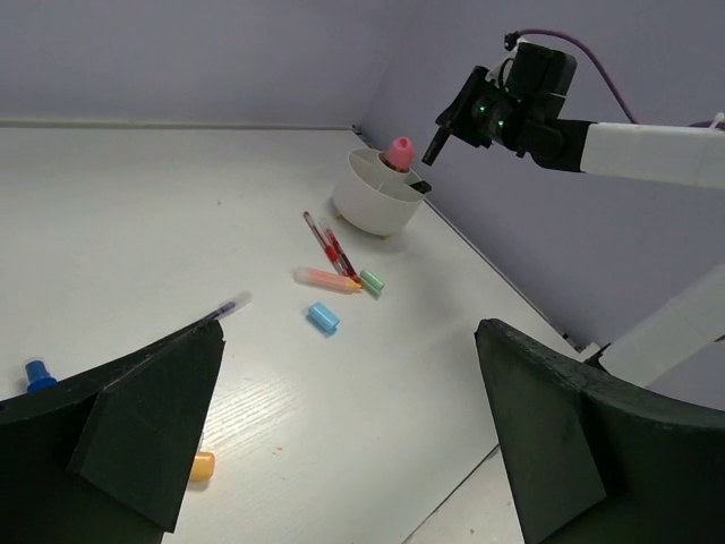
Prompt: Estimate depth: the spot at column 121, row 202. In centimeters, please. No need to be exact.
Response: 58 cm

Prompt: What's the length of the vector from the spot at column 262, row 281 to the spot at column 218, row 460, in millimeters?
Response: 244 mm

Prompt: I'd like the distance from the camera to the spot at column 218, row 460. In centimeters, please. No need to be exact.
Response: 41 cm

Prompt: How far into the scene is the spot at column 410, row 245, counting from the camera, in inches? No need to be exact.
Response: 32 in

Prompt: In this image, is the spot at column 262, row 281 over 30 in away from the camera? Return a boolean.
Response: False

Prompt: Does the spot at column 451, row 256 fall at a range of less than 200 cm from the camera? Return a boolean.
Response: True

